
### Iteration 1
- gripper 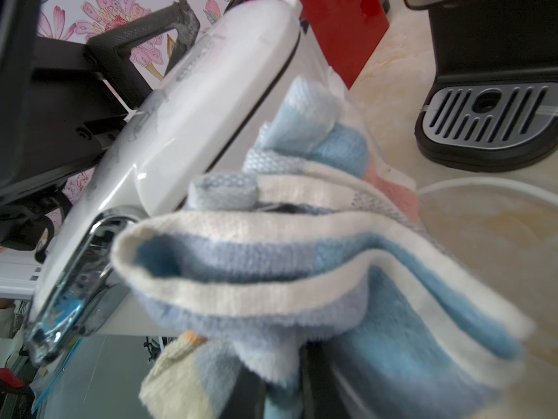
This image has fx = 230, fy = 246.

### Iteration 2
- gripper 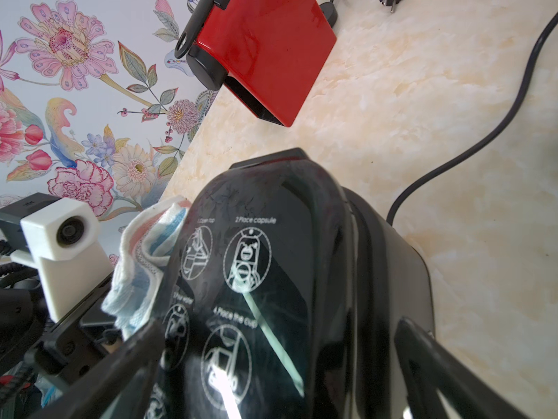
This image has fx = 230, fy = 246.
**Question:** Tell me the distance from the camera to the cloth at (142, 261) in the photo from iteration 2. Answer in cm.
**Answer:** around 14.4 centimeters

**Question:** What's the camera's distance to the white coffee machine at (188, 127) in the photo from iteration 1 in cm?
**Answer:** around 8.9 centimeters

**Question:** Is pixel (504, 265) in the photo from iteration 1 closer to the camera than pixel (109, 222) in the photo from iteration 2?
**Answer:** yes

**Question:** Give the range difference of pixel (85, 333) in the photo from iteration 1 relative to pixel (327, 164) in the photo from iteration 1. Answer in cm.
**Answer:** around 4.5 centimeters

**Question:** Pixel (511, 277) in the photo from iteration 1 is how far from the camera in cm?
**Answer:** around 18.6 centimeters

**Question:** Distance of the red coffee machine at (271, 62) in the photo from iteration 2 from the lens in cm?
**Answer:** around 36.5 centimeters

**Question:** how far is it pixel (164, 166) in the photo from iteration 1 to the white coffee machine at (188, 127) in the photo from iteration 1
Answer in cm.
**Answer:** around 1.7 centimeters

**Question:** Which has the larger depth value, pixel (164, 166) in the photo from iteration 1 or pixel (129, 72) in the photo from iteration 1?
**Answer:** pixel (129, 72) in the photo from iteration 1

